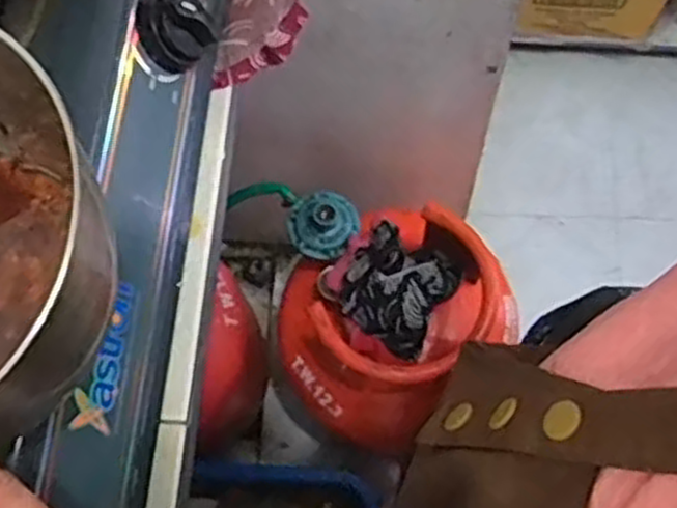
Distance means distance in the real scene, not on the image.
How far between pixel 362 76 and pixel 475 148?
0.628ft

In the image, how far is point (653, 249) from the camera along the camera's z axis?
1390 mm

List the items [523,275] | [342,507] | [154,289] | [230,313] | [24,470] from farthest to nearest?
[523,275]
[342,507]
[230,313]
[154,289]
[24,470]

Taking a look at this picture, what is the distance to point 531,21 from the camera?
1418mm

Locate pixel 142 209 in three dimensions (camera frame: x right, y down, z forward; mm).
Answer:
(-119, -27, 502)

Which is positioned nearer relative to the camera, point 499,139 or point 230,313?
point 230,313

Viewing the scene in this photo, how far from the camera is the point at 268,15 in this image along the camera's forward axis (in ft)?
1.980

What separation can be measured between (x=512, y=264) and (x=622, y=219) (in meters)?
0.227

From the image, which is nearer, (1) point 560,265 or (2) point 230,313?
(2) point 230,313

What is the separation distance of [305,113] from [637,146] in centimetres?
73.1

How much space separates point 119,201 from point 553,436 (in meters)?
0.298

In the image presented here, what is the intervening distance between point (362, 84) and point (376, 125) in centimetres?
9.2

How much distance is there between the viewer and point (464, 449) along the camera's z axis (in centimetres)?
34.8

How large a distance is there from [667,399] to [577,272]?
115.7 cm

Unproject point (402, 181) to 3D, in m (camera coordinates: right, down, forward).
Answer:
(0.084, -0.094, 1.072)

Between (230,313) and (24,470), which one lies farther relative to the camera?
(230,313)

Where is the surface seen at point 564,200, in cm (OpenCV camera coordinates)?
(40.5, -9.6, 146.5)

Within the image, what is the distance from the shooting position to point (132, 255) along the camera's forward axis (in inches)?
19.36

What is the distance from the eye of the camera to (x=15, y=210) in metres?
0.422

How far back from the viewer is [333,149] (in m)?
1.038

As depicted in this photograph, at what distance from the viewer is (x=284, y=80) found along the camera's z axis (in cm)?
90.2

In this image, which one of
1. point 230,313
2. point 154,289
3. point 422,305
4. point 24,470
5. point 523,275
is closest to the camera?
point 24,470

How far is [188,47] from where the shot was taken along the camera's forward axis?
0.514 metres
